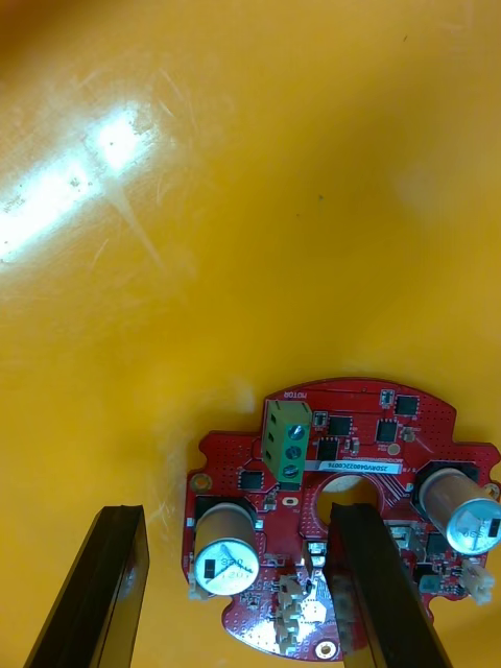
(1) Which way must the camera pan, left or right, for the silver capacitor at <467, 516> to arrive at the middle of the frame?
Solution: right
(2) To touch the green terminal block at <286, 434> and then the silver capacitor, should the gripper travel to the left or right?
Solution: right
